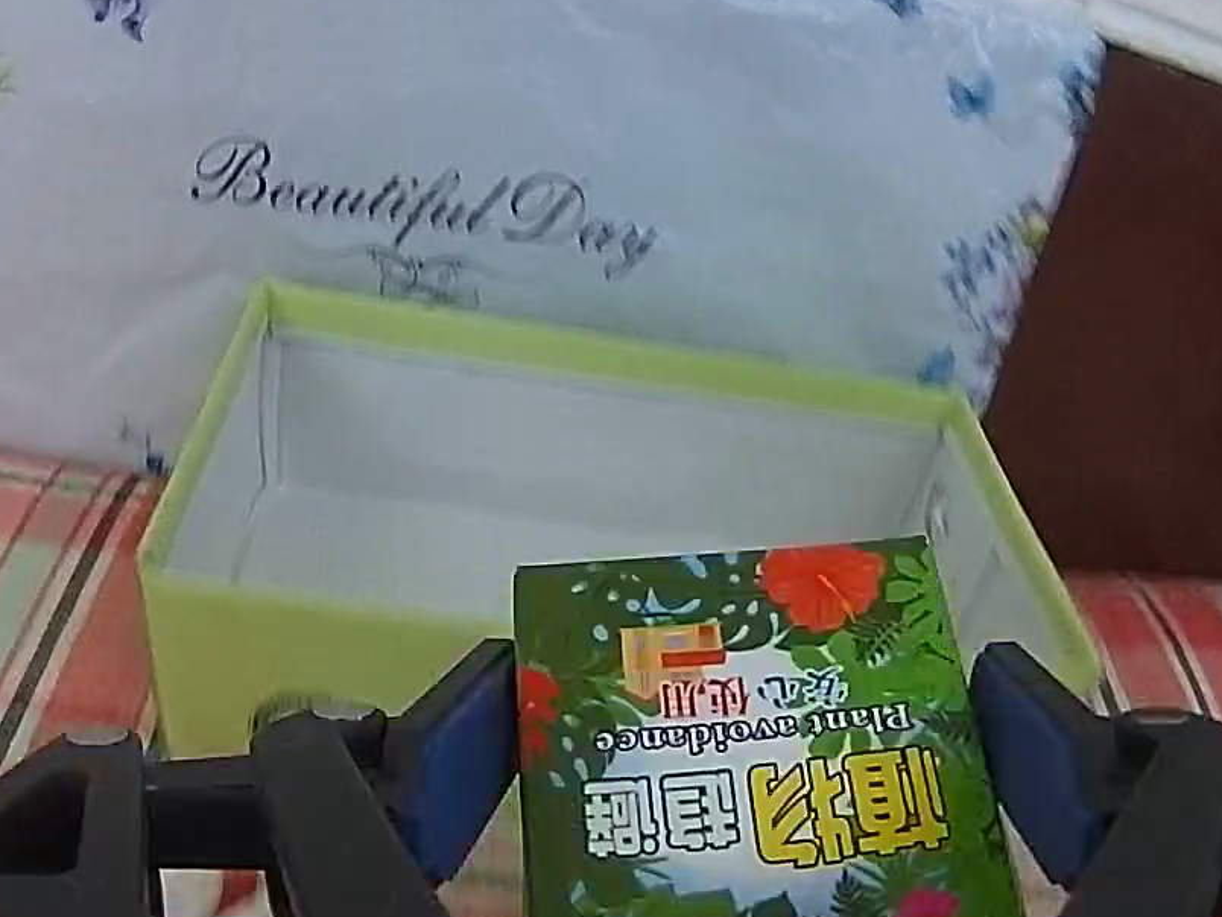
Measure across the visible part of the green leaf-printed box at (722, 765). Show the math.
Physical size ≈ 5.4 cm
Opposite edges: (523, 780), (979, 747)
Size in the image = √((979 − 523)² + (780 − 747)²) = 457 px
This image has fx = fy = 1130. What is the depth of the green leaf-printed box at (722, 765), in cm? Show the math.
Depth = focal length × physical size / size in the image = 1130 × 5.4 / 457 = 13.4 cm
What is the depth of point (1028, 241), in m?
0.447
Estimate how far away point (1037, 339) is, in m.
0.471
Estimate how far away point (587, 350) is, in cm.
41.8
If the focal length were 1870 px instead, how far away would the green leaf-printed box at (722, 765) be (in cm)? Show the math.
Depth = focal length × physical size / size in the image = 1870 × 5.4 / 457 = 22.1 cm
